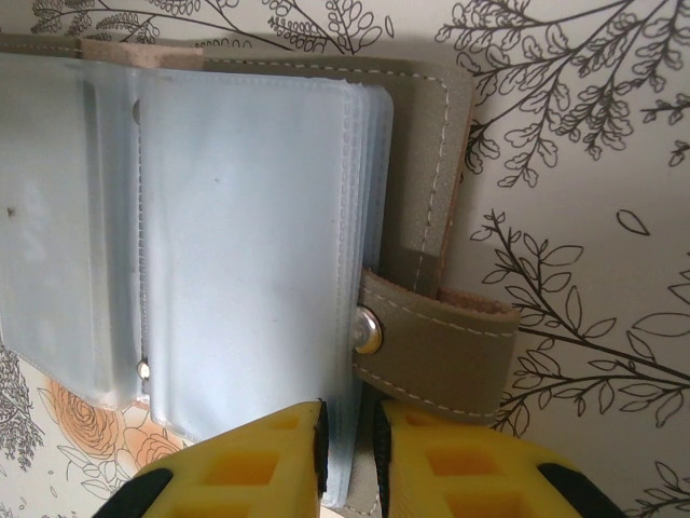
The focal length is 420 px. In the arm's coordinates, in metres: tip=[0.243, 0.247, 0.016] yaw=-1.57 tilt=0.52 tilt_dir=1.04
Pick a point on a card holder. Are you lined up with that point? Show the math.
Card holder: at (248, 239)
Spot straight below the gripper: (353, 419)
Error right in the picture ≈ -0.020 m
Error up in the picture ≈ 0.040 m
Picture right, in the arm's axes = (cos(yaw), sin(yaw)) = (cos(-1.57), sin(-1.57)) = (0.001, -1.000)
Picture up, in the arm's axes = (-sin(yaw), cos(yaw)) = (1.000, 0.001)
Move = error right · picture right + error up · picture up = -0.020 · (0.001, -1.000) + 0.040 · (1.000, 0.001) = (0.040, 0.020) m
Goal = tip + move = (0.243, 0.247) + (0.040, 0.020) = (0.283, 0.267) m
Length of the move = √(0.040² + 0.020²) = 0.045 m
Lined up (within 0.02 m)? 0.045 ≥ 0.02, so no
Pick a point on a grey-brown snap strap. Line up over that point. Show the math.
Grey-brown snap strap: at (443, 351)
Spot straight below the gripper: (353, 419)
Error right in the picture ≈ 0.021 m
Error up in the picture ≈ 0.023 m
Picture right, in the arm's axes = (cos(yaw), sin(yaw)) = (cos(-1.57), sin(-1.57)) = (0.001, -1.000)
Picture up, in the arm's axes = (-sin(yaw), cos(yaw)) = (1.000, 0.001)
Move = error right · picture right + error up · picture up = 0.021 · (0.001, -1.000) + 0.023 · (1.000, 0.001) = (0.023, -0.021) m
Goal = tip + move = (0.243, 0.247) + (0.023, -0.021) = (0.266, 0.226) m
Length of the move = √(0.023² + (-0.021)²) = 0.031 m
Lined up already (within 0.02 m)? 0.031 ≥ 0.02, so no
